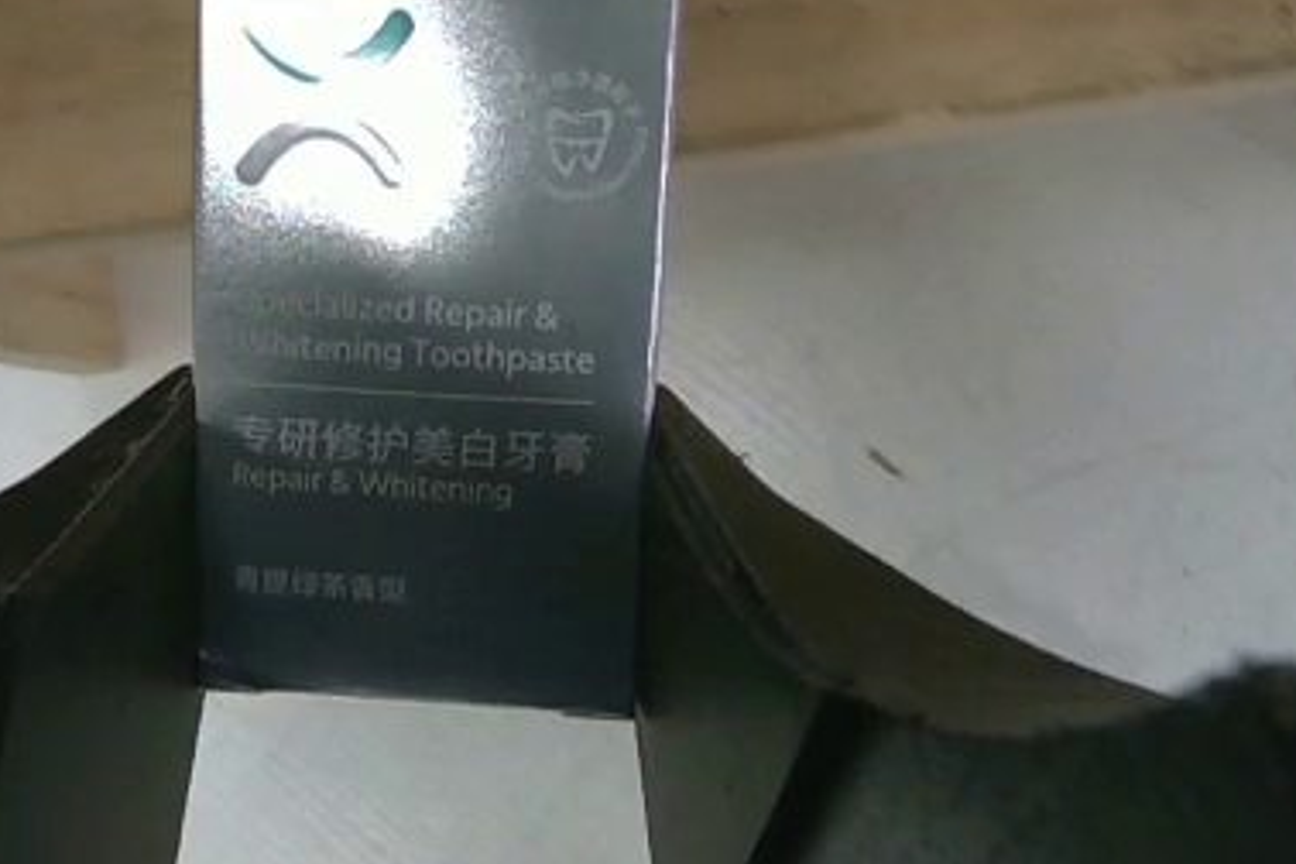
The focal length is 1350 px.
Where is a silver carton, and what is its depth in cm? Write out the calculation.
Pixel: (440, 104)
Endpoints: (200, 57), (673, 65)
Size in pixels = sqrt((673 - 200)**2 + (65 - 57)**2) = 473 px
Real size ~ 4.2 cm
Depth = focal length * real size / size in pixels = 1350 * 4.2 / 473 = 12.0 cm
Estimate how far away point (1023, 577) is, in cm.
39.0
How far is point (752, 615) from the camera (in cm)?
8.2
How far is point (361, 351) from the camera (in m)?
0.12
